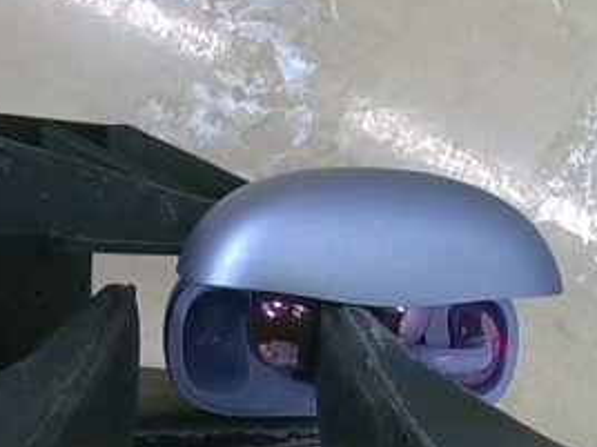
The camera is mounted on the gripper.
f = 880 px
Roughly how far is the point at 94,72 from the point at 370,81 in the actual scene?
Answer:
Roughly 150 mm
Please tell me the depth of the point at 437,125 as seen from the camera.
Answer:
Roughly 461 mm
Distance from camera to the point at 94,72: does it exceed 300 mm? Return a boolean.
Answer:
True
